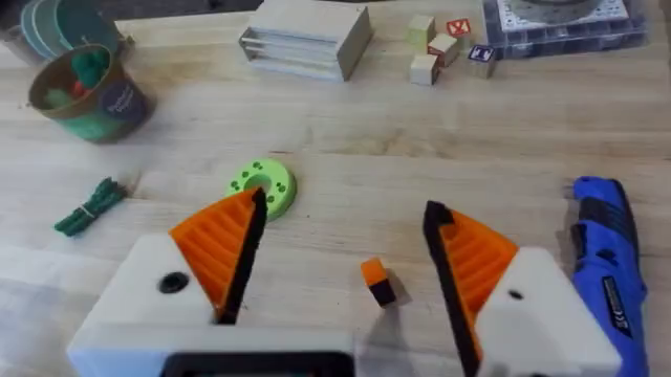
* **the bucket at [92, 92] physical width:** 12 cm
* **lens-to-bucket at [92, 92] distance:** 54 cm
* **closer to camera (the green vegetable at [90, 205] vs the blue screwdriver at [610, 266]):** the blue screwdriver
